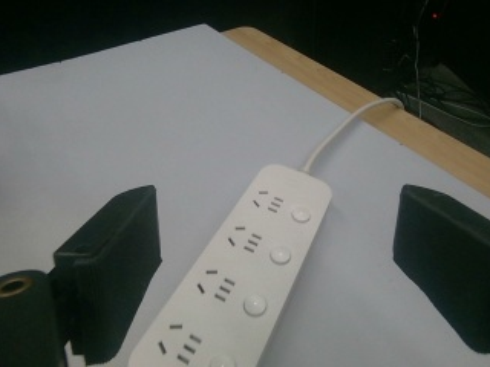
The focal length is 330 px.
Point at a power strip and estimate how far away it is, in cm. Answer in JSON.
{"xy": [212, 329], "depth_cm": 20.1}
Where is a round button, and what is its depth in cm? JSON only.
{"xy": [254, 302], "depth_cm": 21.4}
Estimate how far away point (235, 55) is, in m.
0.514
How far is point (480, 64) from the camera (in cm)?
158.8
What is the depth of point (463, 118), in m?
1.758
